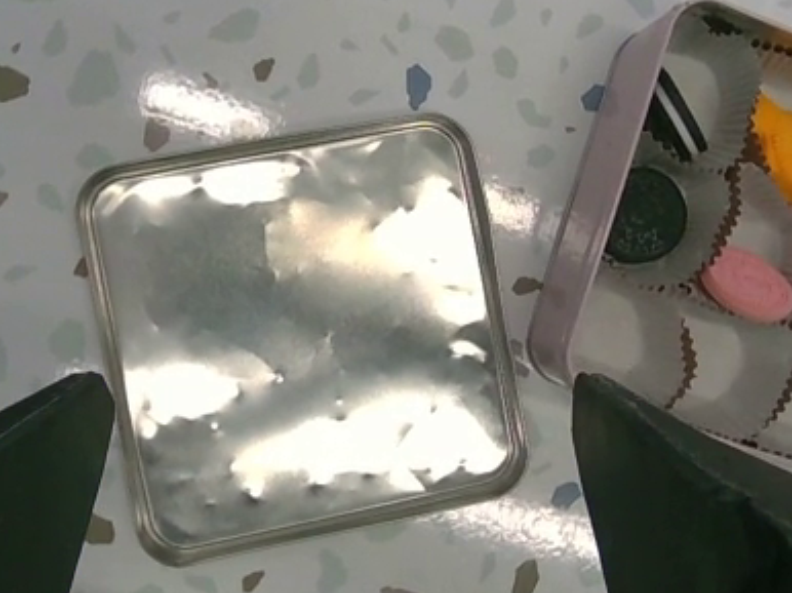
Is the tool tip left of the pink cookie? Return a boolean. true
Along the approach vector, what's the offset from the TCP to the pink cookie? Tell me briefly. Roughly 15.4 centimetres ahead of the tips.
